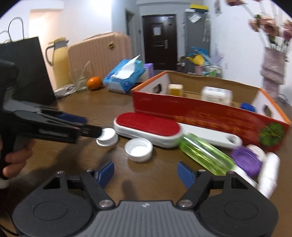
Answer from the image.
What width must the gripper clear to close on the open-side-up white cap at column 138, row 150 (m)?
0.042 m
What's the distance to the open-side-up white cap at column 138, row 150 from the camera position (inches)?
8.1 in
